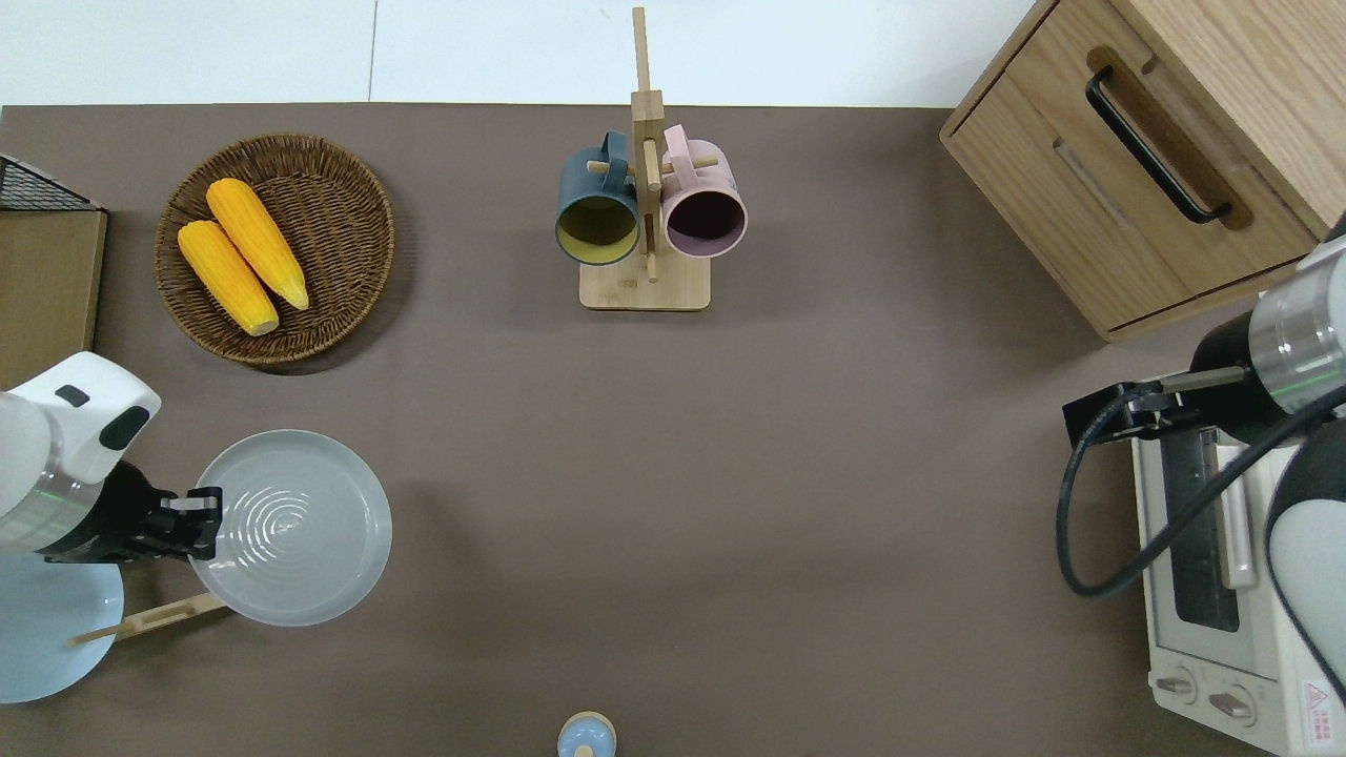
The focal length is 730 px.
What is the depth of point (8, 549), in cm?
43.5
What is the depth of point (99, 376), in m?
0.469
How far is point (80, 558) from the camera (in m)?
0.489
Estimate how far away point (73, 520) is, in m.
0.450
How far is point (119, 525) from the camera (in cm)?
49.1
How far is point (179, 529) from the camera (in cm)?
57.4
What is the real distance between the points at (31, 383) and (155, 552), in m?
0.179
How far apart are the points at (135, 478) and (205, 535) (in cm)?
8.7
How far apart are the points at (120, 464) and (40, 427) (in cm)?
8.3
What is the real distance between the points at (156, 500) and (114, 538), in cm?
3.6
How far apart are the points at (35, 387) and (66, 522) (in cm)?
8.8
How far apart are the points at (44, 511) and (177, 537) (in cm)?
14.9
